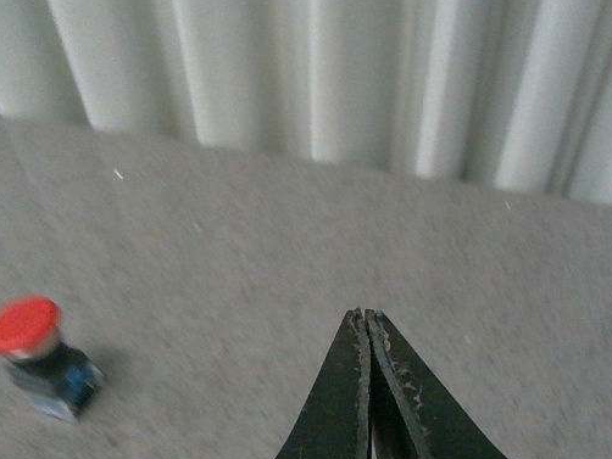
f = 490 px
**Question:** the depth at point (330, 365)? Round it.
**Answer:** 8 centimetres

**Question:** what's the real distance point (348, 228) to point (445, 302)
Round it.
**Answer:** 11 centimetres

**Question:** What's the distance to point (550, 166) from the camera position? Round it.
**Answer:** 48 centimetres

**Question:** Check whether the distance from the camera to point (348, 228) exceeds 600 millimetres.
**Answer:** no

